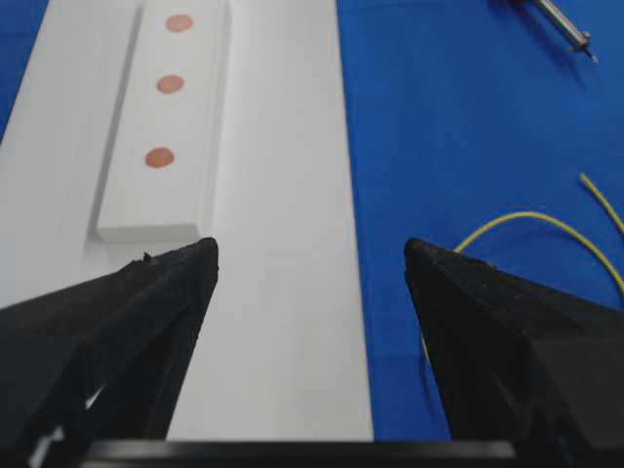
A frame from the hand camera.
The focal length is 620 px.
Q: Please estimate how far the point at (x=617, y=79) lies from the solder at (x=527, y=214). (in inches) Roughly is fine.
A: Close to 6 in.
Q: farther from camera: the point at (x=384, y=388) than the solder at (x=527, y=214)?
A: No
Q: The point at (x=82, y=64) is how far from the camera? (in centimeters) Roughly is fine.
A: About 46 cm from the camera.
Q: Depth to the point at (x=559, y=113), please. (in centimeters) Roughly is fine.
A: Roughly 40 cm.
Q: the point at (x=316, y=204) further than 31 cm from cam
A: Yes
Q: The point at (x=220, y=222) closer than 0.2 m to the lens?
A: No
